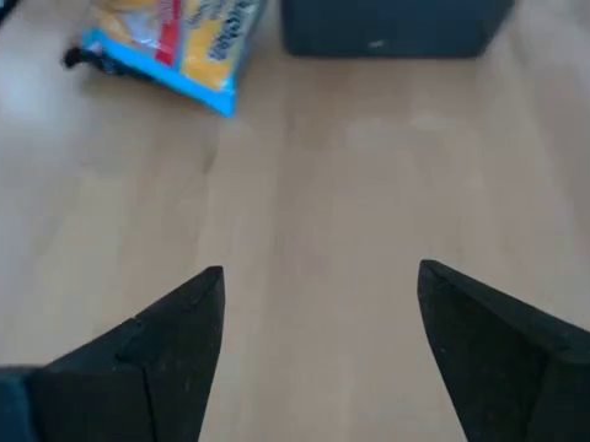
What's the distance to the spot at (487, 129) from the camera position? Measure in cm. Approximately 29.4 cm.
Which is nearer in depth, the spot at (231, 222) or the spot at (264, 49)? the spot at (231, 222)
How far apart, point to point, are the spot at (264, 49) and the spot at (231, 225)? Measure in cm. Somewhere around 17.7 cm.
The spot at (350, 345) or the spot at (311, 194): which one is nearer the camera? It's the spot at (350, 345).
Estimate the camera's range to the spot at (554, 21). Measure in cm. 36.6 cm or so.
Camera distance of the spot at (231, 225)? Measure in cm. Looks like 24.7 cm.
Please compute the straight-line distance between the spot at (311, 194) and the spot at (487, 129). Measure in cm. It's about 14.2 cm.
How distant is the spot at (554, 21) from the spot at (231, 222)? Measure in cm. About 34.7 cm, straight-line.
